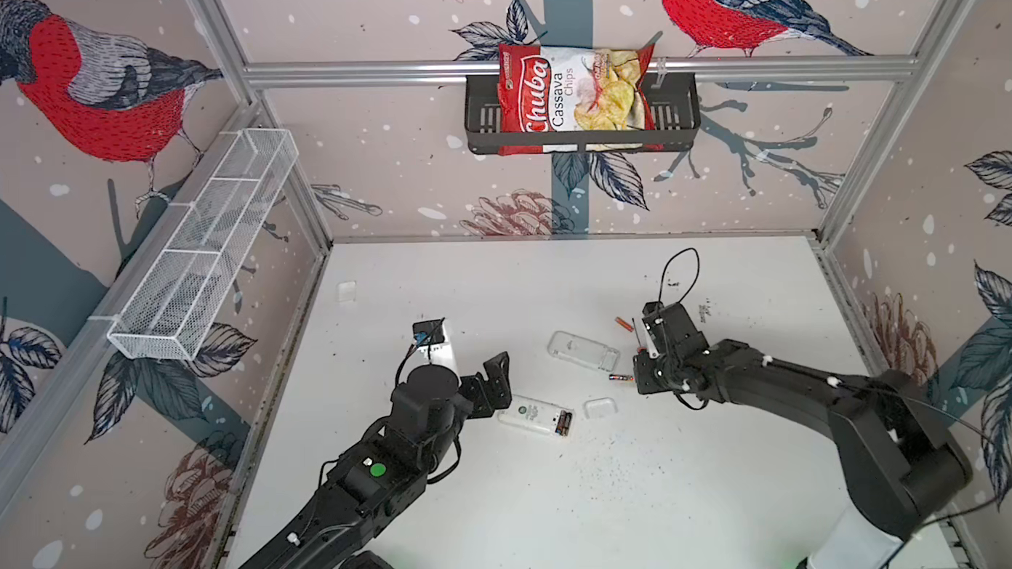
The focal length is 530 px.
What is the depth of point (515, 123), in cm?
89.7
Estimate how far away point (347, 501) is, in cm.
52.5
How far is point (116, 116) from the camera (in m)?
0.707
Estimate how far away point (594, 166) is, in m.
1.152
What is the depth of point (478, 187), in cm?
117.5
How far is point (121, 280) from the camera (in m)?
0.685
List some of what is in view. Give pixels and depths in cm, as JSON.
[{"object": "red cassava chips bag", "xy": [541, 89], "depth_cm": 88.4}, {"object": "black wire basket", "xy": [677, 104], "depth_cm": 96.8}]
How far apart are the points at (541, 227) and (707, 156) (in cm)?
40.3
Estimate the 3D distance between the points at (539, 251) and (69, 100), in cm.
86.2
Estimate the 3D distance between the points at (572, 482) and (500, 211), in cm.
63.2
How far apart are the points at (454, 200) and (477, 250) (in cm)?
12.8
